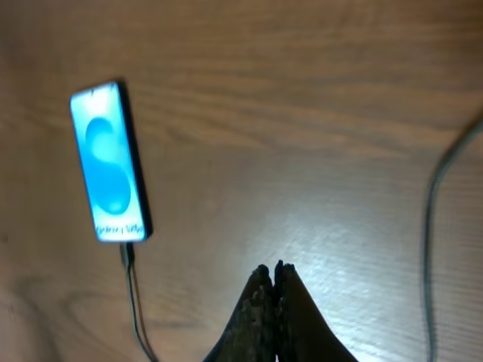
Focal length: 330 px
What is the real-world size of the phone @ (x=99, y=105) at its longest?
It's about 15.7 cm long.
